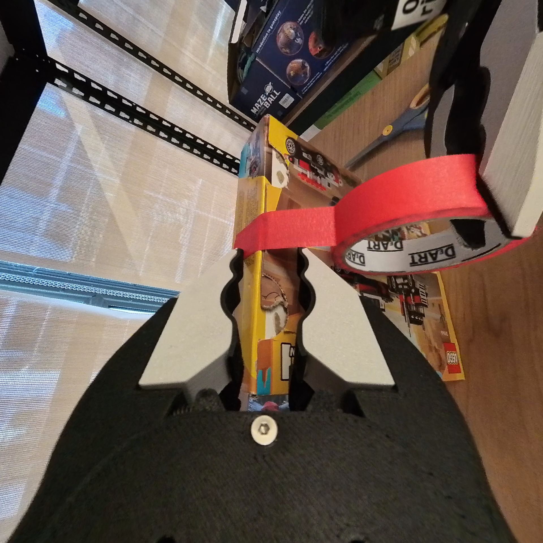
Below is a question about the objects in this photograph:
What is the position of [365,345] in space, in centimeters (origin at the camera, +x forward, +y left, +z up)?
(7.3, -3.0, -2.4)

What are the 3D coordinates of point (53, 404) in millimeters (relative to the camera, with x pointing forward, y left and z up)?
(437, 418, -254)

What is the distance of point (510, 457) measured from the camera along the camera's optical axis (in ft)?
0.676

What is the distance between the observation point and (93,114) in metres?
0.529

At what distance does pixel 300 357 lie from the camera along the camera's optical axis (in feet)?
0.237

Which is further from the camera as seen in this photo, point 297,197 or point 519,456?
point 519,456

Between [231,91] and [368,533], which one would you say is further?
[231,91]

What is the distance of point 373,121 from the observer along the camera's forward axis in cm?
42.8

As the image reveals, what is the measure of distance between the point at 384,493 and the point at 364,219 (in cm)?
9.6

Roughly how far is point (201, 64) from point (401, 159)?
0.705 metres

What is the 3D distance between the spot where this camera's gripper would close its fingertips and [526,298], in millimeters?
259

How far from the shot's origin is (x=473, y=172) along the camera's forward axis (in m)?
0.090

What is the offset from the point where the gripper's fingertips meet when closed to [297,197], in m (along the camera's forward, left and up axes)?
(0.011, -0.019, 0.039)

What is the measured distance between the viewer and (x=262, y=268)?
13.3cm

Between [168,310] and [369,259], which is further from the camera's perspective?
[369,259]

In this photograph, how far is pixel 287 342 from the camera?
0.424 feet

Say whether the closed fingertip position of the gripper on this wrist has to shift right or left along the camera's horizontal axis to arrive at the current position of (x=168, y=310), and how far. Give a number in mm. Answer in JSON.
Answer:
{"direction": "left", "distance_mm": 39}

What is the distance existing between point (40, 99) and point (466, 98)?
28.98 inches

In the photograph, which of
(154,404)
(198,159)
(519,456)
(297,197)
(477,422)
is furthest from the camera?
(198,159)

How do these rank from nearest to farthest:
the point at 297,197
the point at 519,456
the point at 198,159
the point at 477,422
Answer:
the point at 297,197, the point at 519,456, the point at 477,422, the point at 198,159

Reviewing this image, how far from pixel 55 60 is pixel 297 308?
737 millimetres

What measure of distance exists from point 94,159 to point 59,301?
0.320 metres

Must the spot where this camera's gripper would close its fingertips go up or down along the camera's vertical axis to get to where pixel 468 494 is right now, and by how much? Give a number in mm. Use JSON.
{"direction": "down", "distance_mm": 58}

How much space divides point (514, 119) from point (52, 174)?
0.686 m

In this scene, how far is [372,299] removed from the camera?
0.606 feet

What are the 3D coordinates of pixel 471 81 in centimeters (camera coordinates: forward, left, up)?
(11.4, -10.0, 9.5)

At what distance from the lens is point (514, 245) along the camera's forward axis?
118 mm
